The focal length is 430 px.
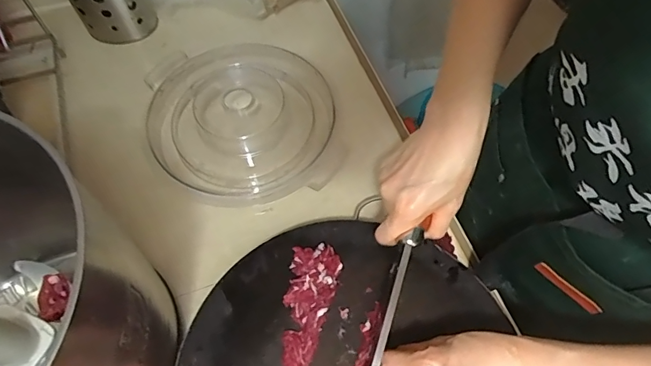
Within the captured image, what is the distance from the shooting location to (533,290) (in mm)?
459

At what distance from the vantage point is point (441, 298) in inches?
17.58

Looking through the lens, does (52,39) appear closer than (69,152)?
No

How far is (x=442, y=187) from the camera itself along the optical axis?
36.4 cm

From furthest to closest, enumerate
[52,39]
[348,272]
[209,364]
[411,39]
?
1. [411,39]
2. [52,39]
3. [348,272]
4. [209,364]

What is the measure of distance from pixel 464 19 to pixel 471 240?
10.20 inches

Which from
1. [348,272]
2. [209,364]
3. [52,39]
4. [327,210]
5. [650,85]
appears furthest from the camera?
[52,39]

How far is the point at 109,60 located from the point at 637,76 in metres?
0.668

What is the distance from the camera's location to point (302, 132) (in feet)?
1.841

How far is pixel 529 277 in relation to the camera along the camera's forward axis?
1.505 feet

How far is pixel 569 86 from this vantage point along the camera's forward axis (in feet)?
0.977

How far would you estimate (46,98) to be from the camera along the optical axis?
58.5 centimetres

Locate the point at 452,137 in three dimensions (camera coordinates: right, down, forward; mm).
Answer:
(107, -38, 362)

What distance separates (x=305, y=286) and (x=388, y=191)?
0.442 feet

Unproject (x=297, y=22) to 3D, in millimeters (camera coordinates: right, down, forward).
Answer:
(-45, -258, 690)

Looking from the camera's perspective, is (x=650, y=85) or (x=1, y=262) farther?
(x=1, y=262)

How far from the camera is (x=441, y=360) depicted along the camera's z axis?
1.111 ft

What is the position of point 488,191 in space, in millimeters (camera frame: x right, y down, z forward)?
(177, 9, 465)

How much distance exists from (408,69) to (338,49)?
1.418 feet

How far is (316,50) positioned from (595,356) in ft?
1.805

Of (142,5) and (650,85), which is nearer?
(650,85)

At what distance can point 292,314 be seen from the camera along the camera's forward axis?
43.5 centimetres

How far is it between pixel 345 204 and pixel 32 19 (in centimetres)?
49.9
